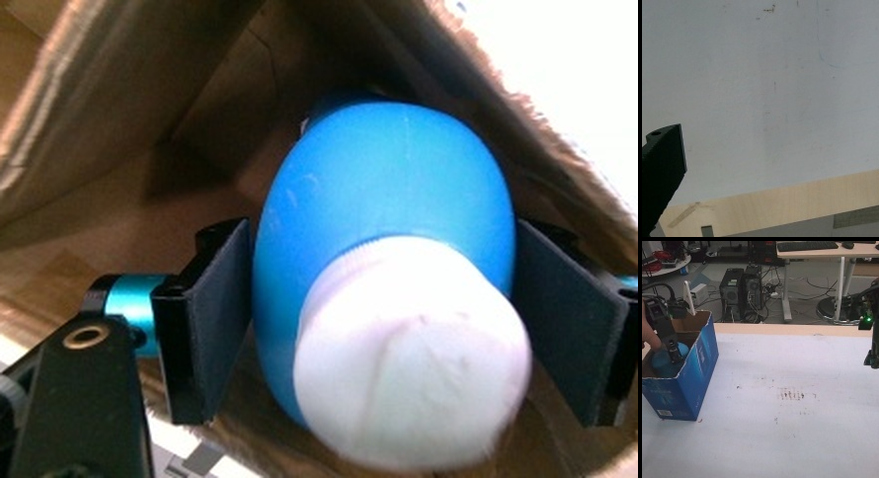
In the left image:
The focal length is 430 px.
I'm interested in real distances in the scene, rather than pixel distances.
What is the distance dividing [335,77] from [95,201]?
0.464 feet

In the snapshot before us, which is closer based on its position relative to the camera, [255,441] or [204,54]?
[255,441]

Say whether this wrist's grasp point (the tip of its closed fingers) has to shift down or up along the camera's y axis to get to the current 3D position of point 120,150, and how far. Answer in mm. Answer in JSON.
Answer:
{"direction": "up", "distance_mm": 32}

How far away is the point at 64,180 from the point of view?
11.3 centimetres

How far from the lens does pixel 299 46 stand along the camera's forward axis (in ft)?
0.731

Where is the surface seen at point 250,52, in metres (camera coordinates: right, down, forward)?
(-0.035, -0.096, 0.224)

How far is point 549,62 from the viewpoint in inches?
8.90

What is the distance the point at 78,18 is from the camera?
66mm

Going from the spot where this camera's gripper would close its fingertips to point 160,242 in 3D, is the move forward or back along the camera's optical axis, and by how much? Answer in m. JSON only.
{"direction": "forward", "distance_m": 0.034}

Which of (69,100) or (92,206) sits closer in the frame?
(69,100)

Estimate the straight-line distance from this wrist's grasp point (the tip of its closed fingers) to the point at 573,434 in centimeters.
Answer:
7.7

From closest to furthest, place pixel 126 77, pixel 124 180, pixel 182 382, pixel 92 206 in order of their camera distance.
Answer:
pixel 182 382, pixel 126 77, pixel 92 206, pixel 124 180

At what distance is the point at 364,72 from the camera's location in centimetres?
21.7

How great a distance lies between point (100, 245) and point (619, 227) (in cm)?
12.4

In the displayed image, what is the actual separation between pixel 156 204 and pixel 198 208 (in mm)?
26

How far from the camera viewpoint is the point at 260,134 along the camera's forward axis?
23.7 cm

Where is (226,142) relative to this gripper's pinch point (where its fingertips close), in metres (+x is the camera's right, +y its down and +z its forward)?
(-0.066, -0.055, 0.127)

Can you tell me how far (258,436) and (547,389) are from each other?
0.081 m

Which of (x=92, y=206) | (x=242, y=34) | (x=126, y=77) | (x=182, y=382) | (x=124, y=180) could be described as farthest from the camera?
(x=242, y=34)

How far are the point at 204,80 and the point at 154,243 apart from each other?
107 millimetres

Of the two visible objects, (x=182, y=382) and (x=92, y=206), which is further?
(x=92, y=206)

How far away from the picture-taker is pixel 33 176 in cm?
8.7

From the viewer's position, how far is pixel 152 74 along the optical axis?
121mm

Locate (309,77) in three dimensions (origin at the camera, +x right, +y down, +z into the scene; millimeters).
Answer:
(-4, -85, 227)

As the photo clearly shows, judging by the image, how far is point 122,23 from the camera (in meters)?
0.078

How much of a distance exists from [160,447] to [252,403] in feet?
0.784

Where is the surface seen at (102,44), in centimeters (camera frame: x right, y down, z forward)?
(-3.7, -3.4, 7.7)
